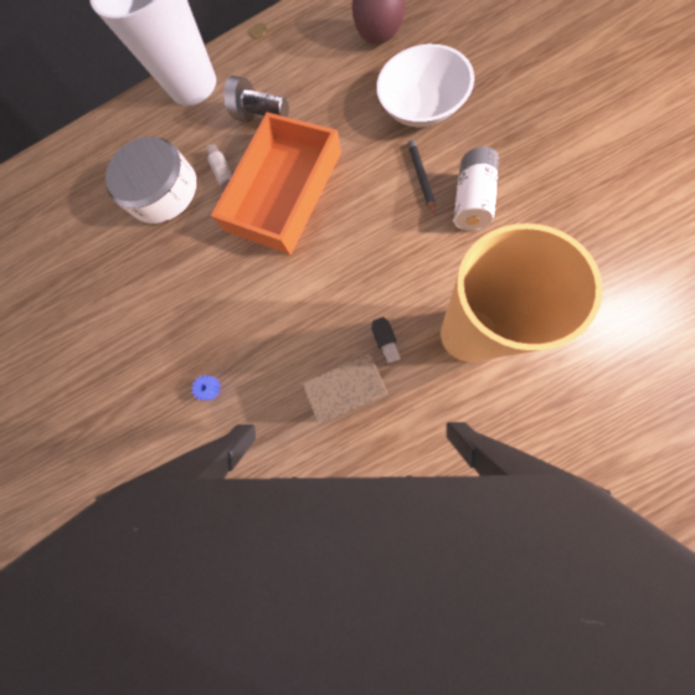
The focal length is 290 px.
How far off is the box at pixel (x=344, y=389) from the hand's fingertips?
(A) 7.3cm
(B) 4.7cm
A
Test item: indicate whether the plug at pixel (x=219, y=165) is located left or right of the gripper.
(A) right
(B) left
B
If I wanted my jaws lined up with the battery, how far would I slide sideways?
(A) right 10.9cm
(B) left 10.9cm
A
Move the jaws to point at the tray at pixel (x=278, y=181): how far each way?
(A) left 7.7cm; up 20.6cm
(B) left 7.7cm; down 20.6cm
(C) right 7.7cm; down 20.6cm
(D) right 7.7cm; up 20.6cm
A
